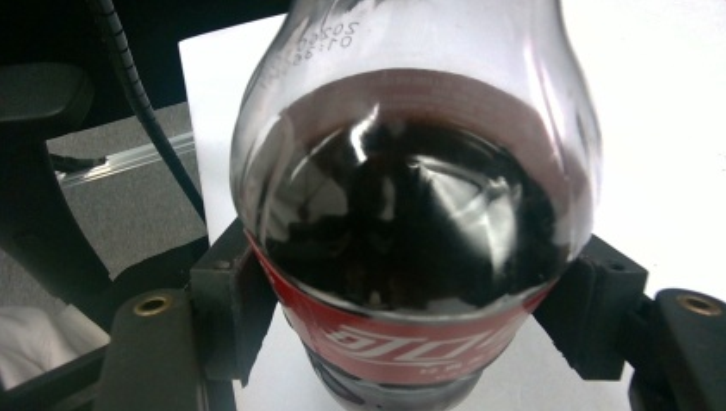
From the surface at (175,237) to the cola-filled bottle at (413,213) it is 130 centimeters.
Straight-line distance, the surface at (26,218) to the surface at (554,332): 46 centimeters.
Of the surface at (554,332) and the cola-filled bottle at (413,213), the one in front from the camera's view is the cola-filled bottle at (413,213).
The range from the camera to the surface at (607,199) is 22 centimeters.
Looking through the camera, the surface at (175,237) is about 120 centimeters away.
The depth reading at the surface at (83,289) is 46 centimeters.
